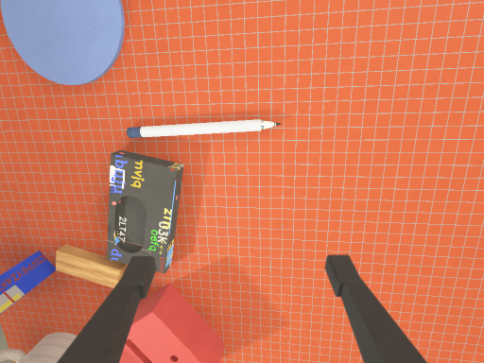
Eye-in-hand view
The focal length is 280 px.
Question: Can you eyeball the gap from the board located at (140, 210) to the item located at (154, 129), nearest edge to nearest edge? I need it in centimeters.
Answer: 1.3 cm

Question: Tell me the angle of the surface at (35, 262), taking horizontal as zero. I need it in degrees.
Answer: 90°

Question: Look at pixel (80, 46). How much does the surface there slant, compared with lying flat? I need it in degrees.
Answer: 0°

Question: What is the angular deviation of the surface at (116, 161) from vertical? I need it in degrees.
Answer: 89°

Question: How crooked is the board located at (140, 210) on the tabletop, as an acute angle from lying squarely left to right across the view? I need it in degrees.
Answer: 79°

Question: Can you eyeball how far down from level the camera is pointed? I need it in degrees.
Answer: 71°

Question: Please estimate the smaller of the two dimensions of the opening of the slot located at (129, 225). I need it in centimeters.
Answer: 2.7 cm

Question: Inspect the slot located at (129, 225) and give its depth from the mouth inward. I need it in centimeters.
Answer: 0.5 cm

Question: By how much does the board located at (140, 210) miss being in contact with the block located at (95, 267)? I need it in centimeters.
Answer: 0.9 cm

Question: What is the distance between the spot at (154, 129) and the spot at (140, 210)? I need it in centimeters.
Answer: 7.0 cm

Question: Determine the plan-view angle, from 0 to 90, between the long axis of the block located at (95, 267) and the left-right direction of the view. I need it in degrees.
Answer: 14°

